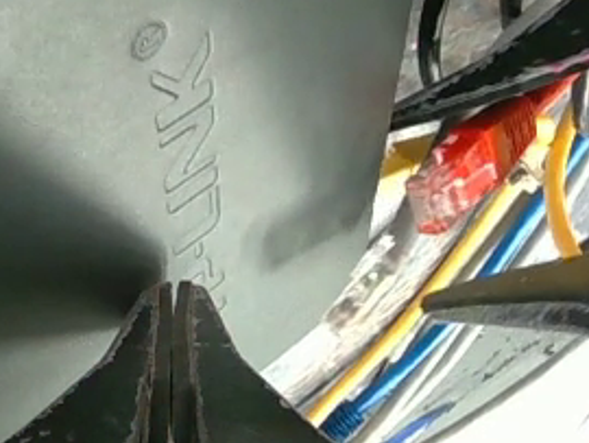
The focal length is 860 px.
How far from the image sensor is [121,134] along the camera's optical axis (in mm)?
116

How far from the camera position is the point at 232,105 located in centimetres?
13.1

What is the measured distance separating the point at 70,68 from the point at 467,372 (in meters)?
0.376

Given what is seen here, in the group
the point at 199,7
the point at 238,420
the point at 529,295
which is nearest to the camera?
the point at 238,420

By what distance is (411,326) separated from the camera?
33.6 centimetres

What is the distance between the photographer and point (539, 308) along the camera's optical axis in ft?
0.585

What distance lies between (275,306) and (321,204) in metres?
0.029

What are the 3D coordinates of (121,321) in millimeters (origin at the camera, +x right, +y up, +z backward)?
(-30, -17, -147)

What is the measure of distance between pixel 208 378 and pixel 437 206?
0.310 ft

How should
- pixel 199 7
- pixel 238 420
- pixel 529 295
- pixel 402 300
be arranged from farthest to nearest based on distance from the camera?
pixel 402 300, pixel 529 295, pixel 199 7, pixel 238 420

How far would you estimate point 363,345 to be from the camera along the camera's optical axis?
331mm

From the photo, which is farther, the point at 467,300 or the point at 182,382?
the point at 467,300

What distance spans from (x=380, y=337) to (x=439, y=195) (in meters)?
0.159

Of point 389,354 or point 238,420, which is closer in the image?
point 238,420

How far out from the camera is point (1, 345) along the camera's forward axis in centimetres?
12.6

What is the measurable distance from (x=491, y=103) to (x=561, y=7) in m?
0.034

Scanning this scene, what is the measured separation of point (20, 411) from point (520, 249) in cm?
24.9

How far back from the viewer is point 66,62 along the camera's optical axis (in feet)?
0.327

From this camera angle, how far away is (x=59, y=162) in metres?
0.110

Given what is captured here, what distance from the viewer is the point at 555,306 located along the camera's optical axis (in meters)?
0.176

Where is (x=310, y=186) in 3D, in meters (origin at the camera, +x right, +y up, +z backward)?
(0.003, 0.007, -0.165)

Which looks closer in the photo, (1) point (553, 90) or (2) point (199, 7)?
(2) point (199, 7)

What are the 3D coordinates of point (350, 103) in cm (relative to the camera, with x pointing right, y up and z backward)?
(1.0, 2.1, -15.7)
